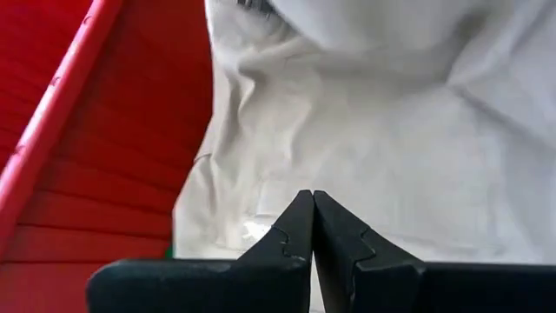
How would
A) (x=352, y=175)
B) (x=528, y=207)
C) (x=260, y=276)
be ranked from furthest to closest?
(x=352, y=175) → (x=528, y=207) → (x=260, y=276)

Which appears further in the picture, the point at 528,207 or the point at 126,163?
the point at 126,163

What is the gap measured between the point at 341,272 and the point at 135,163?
0.307 metres

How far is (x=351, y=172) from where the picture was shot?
22.2cm

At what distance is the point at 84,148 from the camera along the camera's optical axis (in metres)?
0.266

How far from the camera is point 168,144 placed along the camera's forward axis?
1.163 ft

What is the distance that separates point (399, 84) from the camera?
220 millimetres

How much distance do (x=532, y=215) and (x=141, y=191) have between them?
0.354m

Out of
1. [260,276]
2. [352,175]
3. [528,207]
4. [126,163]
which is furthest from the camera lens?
[126,163]

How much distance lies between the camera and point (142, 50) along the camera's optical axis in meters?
0.306

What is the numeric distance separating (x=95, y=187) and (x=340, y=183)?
240 millimetres

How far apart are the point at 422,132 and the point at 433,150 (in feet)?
0.053

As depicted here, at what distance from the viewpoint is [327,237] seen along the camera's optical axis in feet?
0.263

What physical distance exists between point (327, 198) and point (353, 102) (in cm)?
15.3

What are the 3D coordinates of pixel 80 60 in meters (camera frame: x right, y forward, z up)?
(-0.176, 0.244, 0.087)

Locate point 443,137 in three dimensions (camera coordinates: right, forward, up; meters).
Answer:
(0.115, 0.196, 0.015)

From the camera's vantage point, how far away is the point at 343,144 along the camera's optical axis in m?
0.231

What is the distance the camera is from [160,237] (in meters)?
0.364

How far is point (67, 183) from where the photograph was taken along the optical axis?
256 mm

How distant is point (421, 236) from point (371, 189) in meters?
0.046

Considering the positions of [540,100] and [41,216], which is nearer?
[540,100]

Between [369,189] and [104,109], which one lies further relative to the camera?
[104,109]

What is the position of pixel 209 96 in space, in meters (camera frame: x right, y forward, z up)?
(-0.102, 0.405, 0.091)
